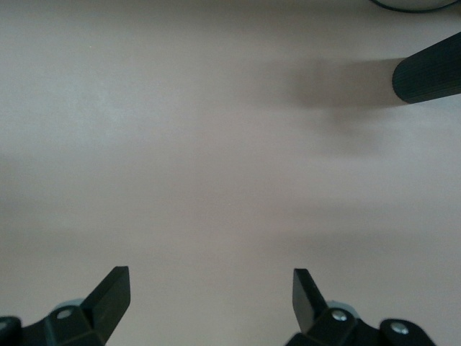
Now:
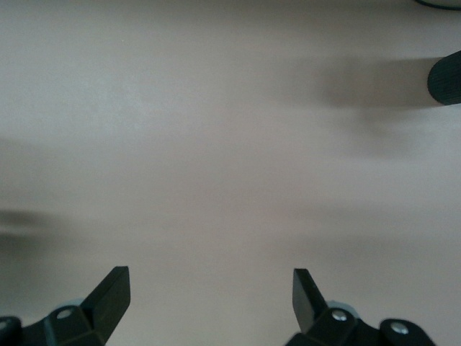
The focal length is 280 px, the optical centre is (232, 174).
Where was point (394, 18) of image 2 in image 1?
[357, 20]
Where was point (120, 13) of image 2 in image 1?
[87, 19]
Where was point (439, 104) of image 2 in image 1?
[404, 103]
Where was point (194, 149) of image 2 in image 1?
[167, 154]
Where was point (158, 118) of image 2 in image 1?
[130, 124]
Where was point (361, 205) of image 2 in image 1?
[335, 203]
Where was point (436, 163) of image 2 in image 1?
[405, 160]
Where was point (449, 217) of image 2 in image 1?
[419, 211]
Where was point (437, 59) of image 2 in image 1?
[400, 59]
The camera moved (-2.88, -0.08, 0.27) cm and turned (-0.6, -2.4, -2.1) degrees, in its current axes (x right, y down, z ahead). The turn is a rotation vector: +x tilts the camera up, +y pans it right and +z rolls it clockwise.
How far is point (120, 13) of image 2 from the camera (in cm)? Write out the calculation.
In image 1: (87, 19)
Lens distortion: small
Corrected for the turn = (87, 19) rotated by (0.6, 2.4, 2.1) degrees = (106, 13)
Disparity in x = 106 - 120 = -14 px
Pixels from centre = 106 - 232 = -126 px
Depth = (focal length * move right - pixels from centre * move ahead) / disparity = (280 * (-2.88) - (-126) * 0.27) / (-14) = (-806.4 - (-34.02)) / (-14) = -772.38 / (-14) = 55.2 cm
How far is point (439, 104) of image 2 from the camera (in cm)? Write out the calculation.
In image 1: (404, 103)
Lens distortion: small
Corrected for the turn = (404, 103) rotated by (0.6, 2.4, 2.1) degrees = (424, 105)
Disparity in x = 424 - 439 = -15 px
Pixels from centre = 424 - 232 = 192 px
Depth = (focal length * move right - pixels from centre * move ahead) / disparity = (280 * (-2.88) - 192 * 0.27) / (-15) = (-806.4 - 51.84) / (-15) = -858.24 / (-15) = 57.2 cm
